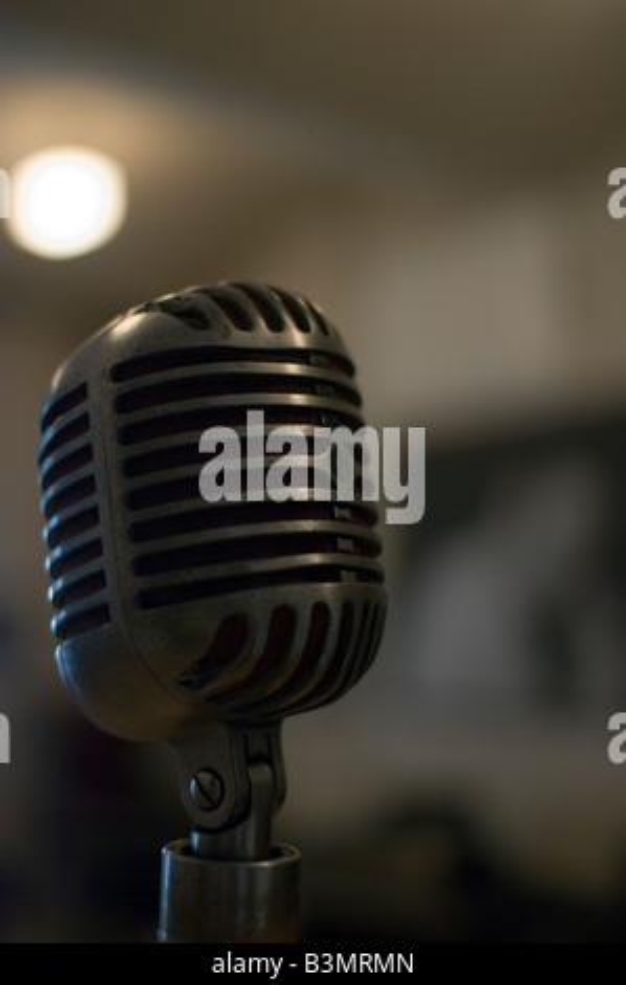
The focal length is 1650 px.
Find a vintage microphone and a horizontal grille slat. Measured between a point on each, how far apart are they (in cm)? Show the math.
Vintage microphone: at (208, 573), depth ≈ 39.6 cm
Horizontal grille slat: at (258, 581), depth ≈ 40.0 cm
Offset in the image plane ≈ 1.2 cm
Depth offset = 40.0 − 39.6 = 0.4 cm
Straight-line distance = √(offset in the image plane² + depth offset²) = √(1.2² + 0.4²) = 1.3 cm
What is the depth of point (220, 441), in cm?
40.3
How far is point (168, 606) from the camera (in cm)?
40.0
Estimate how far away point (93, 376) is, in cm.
41.6
